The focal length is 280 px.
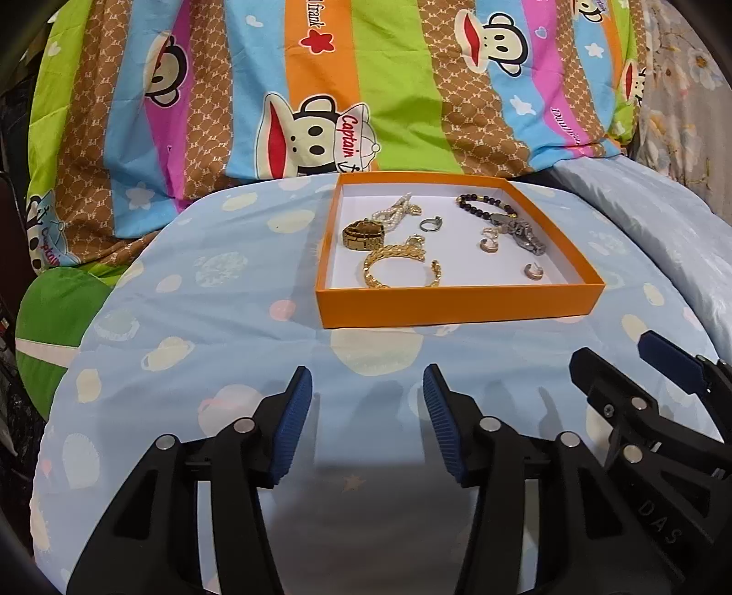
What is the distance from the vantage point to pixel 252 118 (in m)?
0.40

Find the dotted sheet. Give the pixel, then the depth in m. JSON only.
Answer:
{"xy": [205, 329], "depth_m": 0.177}

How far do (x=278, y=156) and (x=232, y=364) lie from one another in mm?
392

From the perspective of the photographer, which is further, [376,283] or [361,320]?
[376,283]

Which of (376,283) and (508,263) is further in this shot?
(508,263)

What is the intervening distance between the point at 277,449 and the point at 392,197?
0.978 feet

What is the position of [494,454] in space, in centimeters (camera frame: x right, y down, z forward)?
(3.5, 4.3, 6.2)

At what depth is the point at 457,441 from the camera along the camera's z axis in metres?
0.07

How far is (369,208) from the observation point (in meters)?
0.29

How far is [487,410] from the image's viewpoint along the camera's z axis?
130 mm

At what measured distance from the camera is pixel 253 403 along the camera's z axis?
139 mm

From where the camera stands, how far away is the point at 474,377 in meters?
0.14

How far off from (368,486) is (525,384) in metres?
0.10

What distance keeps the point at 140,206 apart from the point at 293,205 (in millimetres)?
380

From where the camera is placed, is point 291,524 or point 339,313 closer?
point 291,524

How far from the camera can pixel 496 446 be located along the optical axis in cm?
6.5

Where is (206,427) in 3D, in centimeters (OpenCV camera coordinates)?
(-8.8, 7.2, 12.5)

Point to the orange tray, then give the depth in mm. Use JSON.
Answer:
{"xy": [458, 304], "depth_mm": 161}

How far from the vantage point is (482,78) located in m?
0.42
